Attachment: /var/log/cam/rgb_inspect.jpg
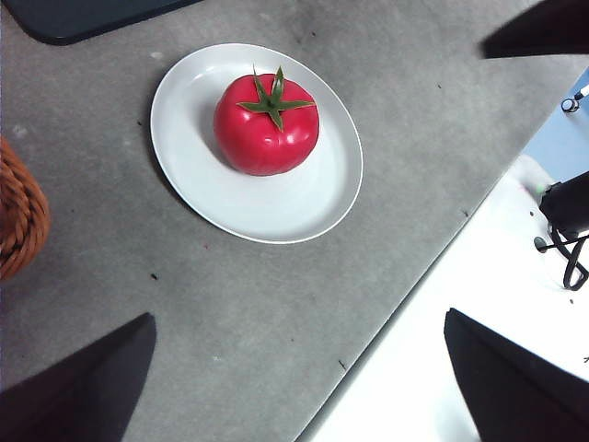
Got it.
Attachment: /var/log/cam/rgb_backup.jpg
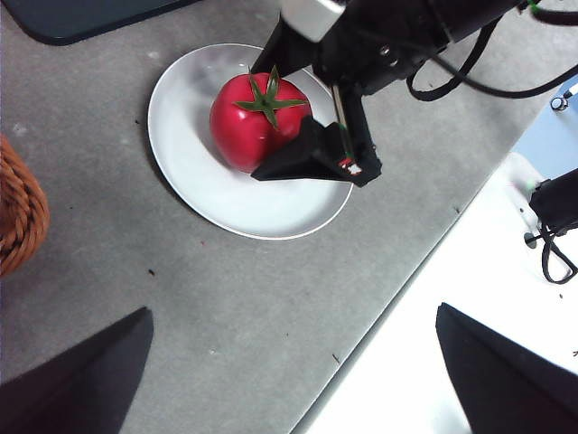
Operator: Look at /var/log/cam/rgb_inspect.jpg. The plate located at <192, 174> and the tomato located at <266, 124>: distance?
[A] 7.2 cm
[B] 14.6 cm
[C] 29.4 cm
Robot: [A]
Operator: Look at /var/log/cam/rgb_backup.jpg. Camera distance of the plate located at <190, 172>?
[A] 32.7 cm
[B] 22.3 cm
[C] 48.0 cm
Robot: [A]
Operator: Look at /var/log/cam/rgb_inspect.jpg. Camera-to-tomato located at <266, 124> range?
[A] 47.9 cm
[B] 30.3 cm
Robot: [B]
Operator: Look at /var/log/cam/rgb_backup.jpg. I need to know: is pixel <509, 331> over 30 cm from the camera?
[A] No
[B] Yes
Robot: [B]
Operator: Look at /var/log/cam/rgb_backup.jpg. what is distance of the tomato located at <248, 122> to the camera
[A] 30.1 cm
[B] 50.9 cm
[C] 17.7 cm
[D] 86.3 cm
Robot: [A]
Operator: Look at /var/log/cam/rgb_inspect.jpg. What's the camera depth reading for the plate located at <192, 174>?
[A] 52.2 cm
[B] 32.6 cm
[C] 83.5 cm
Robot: [B]
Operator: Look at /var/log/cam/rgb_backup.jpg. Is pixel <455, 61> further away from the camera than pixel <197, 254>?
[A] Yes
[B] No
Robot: [A]
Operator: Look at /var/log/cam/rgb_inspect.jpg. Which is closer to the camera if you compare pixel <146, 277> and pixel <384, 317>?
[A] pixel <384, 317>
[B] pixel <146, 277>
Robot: [B]
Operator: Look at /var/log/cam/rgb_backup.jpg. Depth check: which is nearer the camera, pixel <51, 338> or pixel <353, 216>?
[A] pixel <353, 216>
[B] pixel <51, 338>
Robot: [B]
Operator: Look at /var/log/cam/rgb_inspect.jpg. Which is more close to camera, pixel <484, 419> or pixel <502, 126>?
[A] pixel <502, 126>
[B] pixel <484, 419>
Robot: [B]
